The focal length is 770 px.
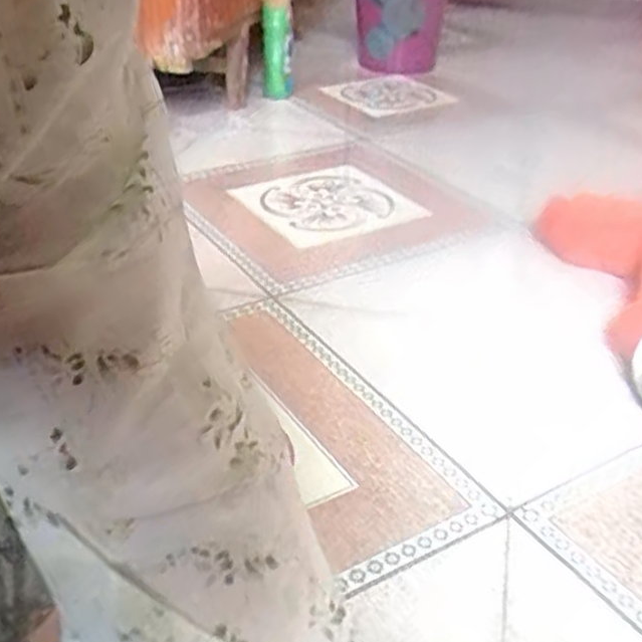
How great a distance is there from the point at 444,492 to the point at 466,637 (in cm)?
14.3

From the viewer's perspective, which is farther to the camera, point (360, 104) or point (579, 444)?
point (360, 104)

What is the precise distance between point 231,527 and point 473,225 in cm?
97.1

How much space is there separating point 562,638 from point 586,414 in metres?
0.377

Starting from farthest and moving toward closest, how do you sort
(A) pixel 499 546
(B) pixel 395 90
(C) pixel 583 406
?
1. (B) pixel 395 90
2. (C) pixel 583 406
3. (A) pixel 499 546

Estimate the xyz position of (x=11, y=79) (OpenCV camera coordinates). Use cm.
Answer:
(-7.1, -5.5, 17.9)

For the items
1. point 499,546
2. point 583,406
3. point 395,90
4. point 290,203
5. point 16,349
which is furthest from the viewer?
point 395,90

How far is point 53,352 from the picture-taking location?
0.213 m

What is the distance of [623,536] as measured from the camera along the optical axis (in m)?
0.638

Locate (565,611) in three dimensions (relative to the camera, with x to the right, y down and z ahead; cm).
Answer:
(18.4, 21.9, 57.5)

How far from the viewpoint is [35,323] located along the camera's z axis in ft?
0.681

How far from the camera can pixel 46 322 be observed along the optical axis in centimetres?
20.8

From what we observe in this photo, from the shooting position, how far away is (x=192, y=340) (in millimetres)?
247

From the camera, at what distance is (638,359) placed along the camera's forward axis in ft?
2.591

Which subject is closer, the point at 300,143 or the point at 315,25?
the point at 300,143

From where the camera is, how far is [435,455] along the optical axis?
709 mm

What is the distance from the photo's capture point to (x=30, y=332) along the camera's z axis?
210 mm

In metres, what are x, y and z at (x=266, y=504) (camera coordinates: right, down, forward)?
(-0.018, 0.062, 0.261)

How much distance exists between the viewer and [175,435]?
240 millimetres

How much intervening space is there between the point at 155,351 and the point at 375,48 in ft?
5.225

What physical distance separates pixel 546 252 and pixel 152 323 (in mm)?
905

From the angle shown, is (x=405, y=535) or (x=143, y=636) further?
(x=405, y=535)

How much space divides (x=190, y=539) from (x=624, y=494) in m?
0.537
